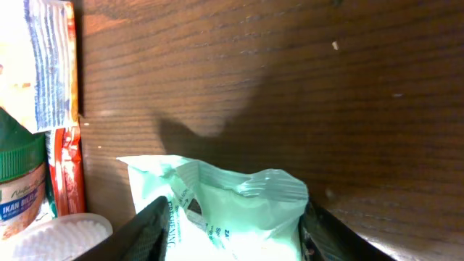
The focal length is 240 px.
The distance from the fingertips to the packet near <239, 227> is 0.4 inches.
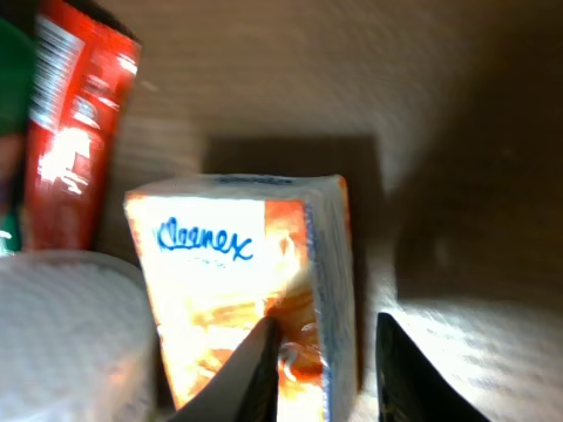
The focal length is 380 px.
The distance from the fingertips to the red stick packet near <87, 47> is 4.5 inches.
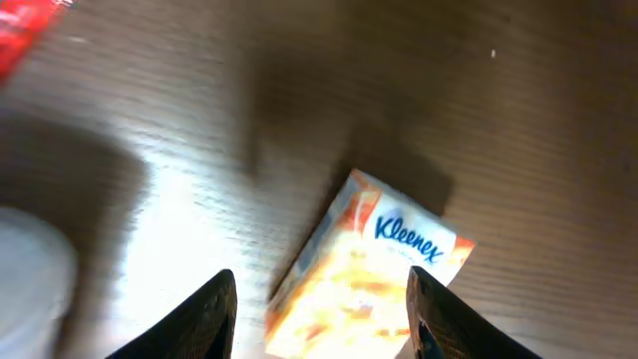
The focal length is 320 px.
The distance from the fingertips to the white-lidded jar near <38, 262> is 3.5 inches.
